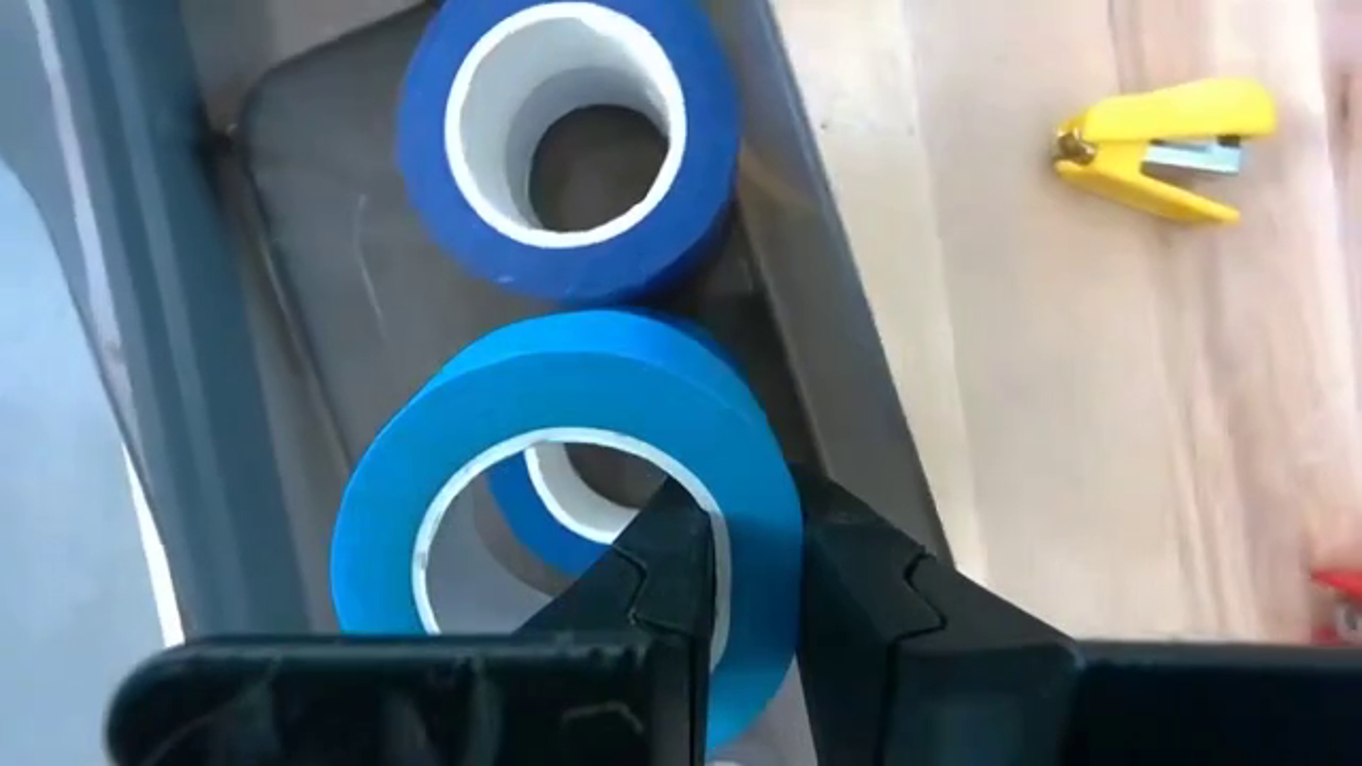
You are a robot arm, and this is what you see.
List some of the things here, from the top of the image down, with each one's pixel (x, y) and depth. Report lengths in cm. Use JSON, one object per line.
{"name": "yellow stapler", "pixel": [1116, 150], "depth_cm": 14.9}
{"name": "dark blue tape roll", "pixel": [650, 256], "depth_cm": 12.0}
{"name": "gray plastic bin", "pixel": [256, 286], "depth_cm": 18.0}

